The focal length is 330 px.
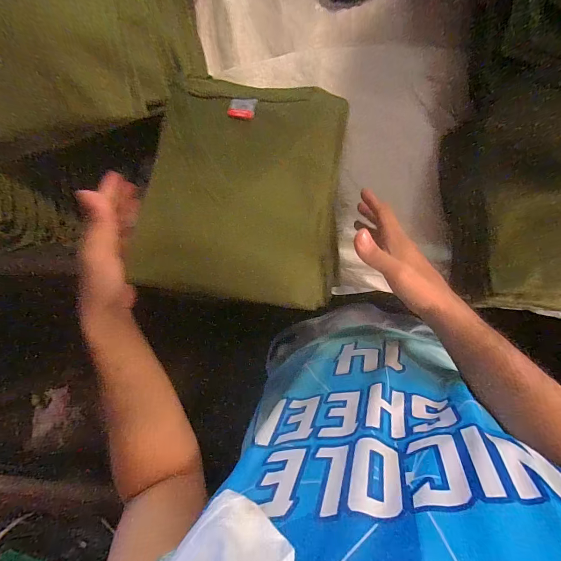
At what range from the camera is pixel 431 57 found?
51.1cm

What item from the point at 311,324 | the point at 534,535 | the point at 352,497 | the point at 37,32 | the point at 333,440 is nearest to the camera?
the point at 534,535

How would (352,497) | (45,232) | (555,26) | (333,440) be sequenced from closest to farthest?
1. (352,497)
2. (333,440)
3. (555,26)
4. (45,232)

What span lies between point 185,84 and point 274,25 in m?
0.265

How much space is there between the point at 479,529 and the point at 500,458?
5.9 cm

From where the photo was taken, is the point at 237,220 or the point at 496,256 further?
the point at 496,256

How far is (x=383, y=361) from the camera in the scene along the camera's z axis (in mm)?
392

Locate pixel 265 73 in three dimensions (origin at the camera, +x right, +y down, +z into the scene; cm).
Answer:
(-2.5, -35.5, 55.8)

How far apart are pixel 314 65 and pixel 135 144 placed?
13.22 inches

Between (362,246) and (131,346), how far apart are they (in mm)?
278

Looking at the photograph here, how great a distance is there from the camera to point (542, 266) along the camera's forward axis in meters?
0.390

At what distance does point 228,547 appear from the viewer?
0.636 feet

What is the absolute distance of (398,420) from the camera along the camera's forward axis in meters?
0.307

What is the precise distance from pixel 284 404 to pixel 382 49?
56.3cm

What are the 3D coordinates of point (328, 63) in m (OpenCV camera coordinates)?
(0.080, -0.360, 0.541)

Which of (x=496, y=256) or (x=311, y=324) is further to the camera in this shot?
(x=311, y=324)

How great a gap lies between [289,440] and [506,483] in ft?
0.550

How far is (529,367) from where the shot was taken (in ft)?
1.103

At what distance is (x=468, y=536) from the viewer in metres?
0.189

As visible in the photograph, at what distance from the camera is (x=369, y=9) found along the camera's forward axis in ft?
1.737

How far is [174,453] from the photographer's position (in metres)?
0.392

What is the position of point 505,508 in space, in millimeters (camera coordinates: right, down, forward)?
(138, 140, 199)

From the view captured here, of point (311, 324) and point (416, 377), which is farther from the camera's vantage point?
point (311, 324)
